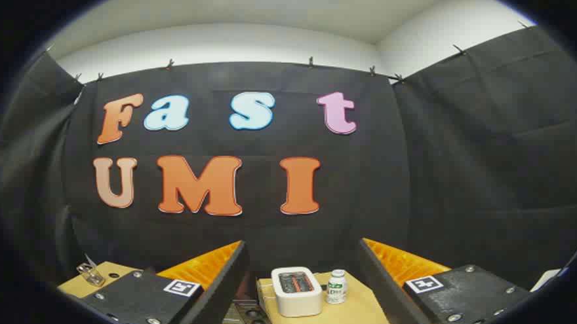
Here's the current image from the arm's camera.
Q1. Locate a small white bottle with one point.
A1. (x=336, y=287)

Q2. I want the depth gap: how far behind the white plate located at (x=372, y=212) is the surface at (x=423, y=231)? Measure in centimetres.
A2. white plate not found

